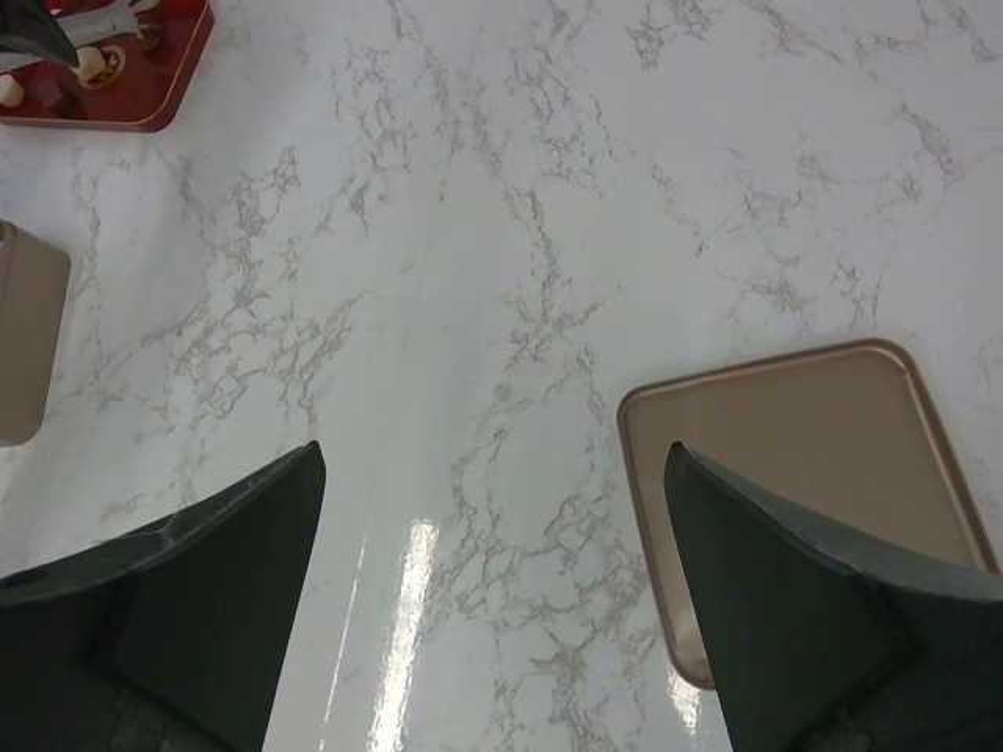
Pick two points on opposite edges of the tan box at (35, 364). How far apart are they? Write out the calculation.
True span ≈ 16.7 cm
Opposite edges: (35, 238), (35, 433)
Apparent span = 433 - 238 = 195 px
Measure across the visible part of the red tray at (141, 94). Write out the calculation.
True span ≈ 19.1 cm
Opposite edges: (32, 126), (205, 44)
Apparent span = sqrt((205 - 32)^2 + (126 - 44)^2) = 191 px
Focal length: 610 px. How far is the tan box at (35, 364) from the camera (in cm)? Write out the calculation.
Depth = focal length * true span / apparent span = 610 * 16.7 / 195 = 52.2 cm
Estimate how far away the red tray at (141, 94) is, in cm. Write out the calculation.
Depth = focal length * true span / apparent span = 610 * 19.1 / 191 = 61.0 cm
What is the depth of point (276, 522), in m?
0.120
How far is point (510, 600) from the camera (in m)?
0.390
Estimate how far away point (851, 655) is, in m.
0.072
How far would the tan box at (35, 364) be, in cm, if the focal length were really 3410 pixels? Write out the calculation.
Depth = focal length * true span / apparent span = 3410 * 16.7 / 195 = 292.0 cm
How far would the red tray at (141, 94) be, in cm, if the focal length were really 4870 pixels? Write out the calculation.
Depth = focal length * true span / apparent span = 4870 * 19.1 / 191 = 487.0 cm
